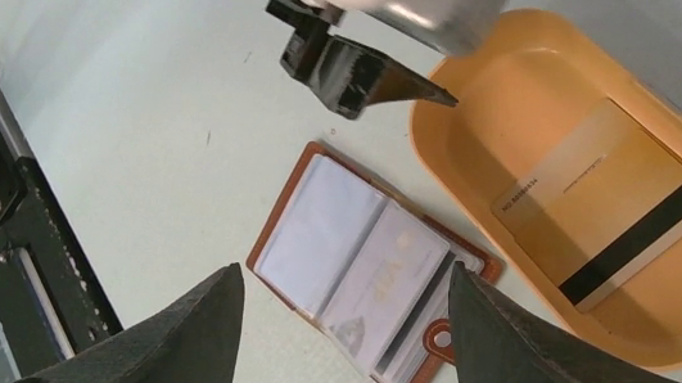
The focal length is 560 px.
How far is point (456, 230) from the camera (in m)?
0.332
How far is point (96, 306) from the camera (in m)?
0.485
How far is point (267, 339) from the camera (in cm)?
39.1
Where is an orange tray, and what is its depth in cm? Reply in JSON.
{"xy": [532, 81], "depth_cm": 31.7}
